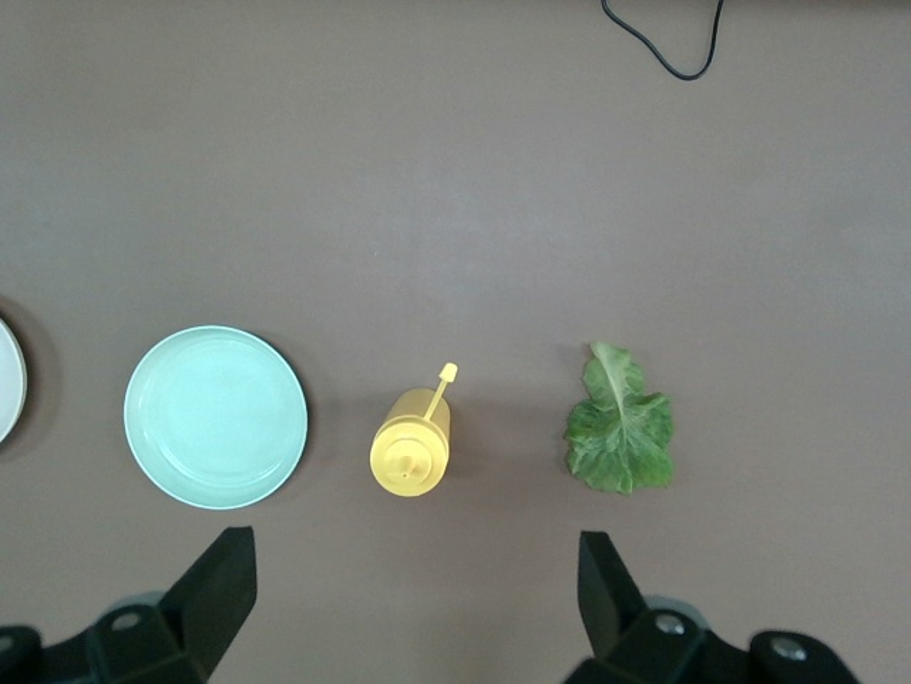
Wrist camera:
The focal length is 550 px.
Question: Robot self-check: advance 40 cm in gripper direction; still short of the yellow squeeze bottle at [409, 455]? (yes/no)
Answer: No

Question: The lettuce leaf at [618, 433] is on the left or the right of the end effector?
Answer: Right

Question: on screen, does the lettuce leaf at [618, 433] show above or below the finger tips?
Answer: Above

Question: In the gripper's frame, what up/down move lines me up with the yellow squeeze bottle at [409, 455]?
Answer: Down: 5.8 cm

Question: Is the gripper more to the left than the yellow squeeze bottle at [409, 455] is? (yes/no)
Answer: No

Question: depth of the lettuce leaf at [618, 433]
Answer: 57.5 cm

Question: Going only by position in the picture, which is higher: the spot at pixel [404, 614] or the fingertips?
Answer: The fingertips

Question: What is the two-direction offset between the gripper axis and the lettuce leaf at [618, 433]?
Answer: Right: 18.1 cm, then down: 8.1 cm

